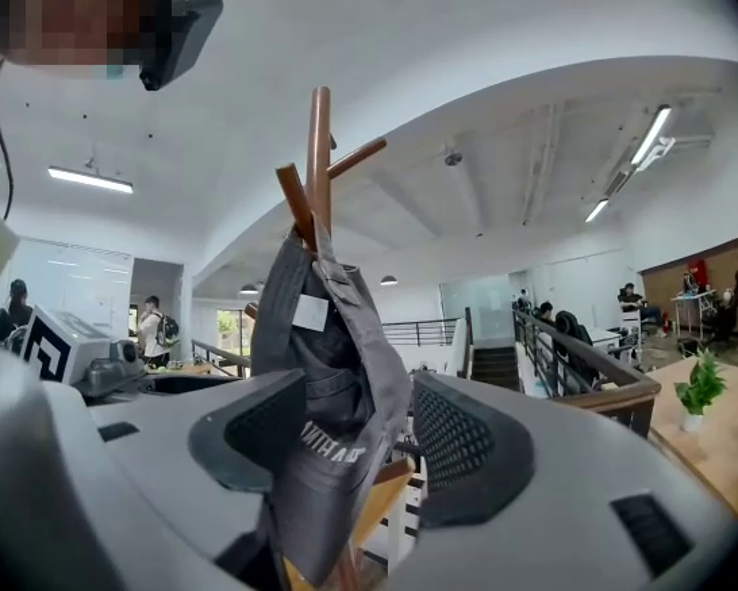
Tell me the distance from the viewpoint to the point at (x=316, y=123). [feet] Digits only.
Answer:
0.8
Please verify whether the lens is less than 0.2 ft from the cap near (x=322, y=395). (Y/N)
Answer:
N
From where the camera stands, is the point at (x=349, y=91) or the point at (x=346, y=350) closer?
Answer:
point at (x=346, y=350)
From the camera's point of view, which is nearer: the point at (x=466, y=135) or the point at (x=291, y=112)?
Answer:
point at (x=291, y=112)
